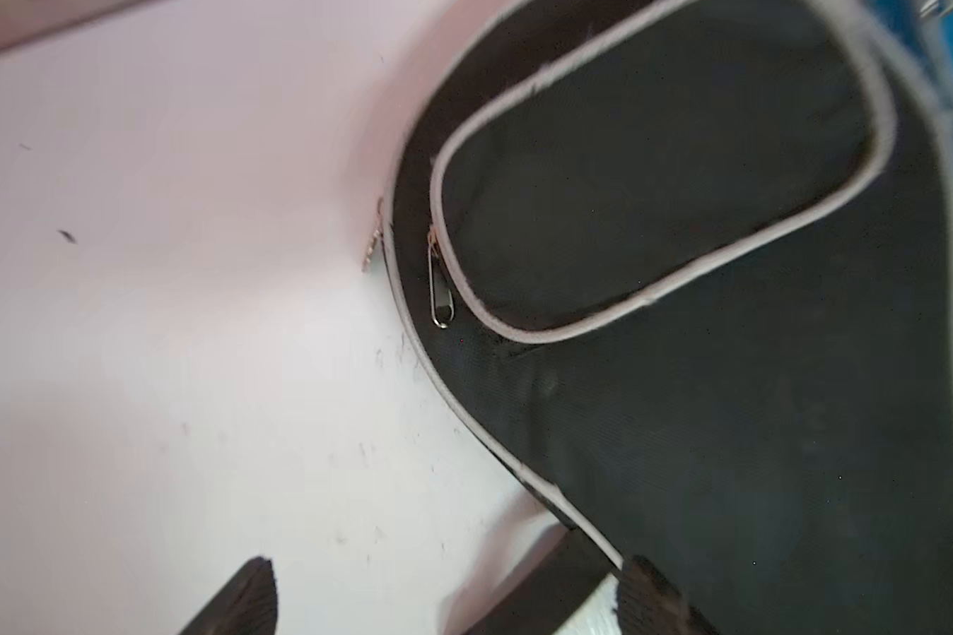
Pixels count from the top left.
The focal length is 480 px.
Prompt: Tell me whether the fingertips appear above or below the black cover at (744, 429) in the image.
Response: below

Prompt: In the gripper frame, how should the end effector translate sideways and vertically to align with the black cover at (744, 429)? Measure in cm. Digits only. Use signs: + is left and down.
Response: (-11.0, 2.3)

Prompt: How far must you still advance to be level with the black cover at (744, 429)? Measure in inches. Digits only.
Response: 2.9

